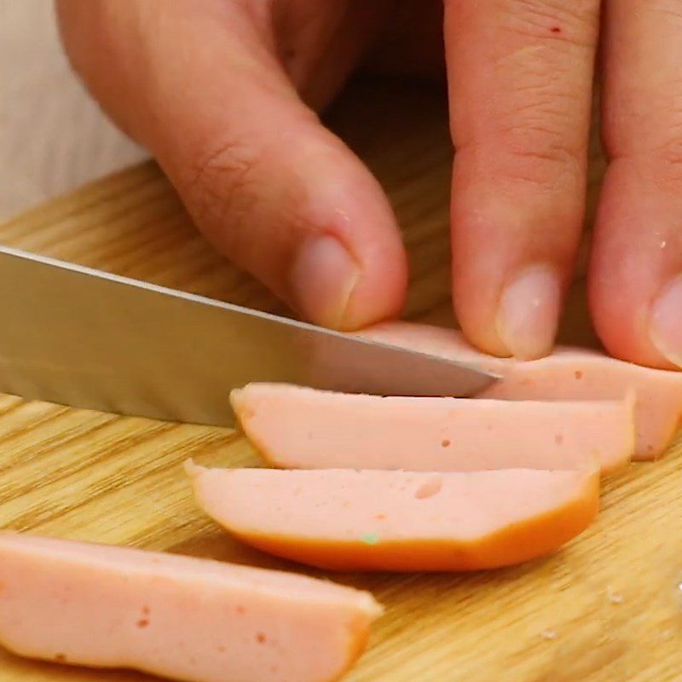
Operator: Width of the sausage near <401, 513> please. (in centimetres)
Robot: 1.2 centimetres
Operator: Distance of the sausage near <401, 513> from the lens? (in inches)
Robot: 8.2 inches
